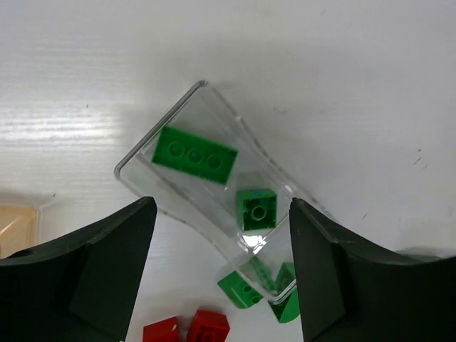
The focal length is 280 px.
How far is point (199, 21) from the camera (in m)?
0.216
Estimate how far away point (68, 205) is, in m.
0.226
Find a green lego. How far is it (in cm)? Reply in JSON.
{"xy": [287, 310], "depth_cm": 26.5}
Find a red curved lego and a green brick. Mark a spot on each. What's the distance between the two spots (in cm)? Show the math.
Red curved lego: at (209, 327), depth: about 26.2 cm
Green brick: at (192, 154), depth: about 22.2 cm
Gap in the image plane: about 16.0 cm
Depth gap = 26.2 - 22.2 = 4.0 cm
Straight-line distance = sqrt(gap in the image plane^2 + depth gap^2) = sqrt(16.0^2 + 4.0^2) = 16.5 cm
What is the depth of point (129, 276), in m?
0.122
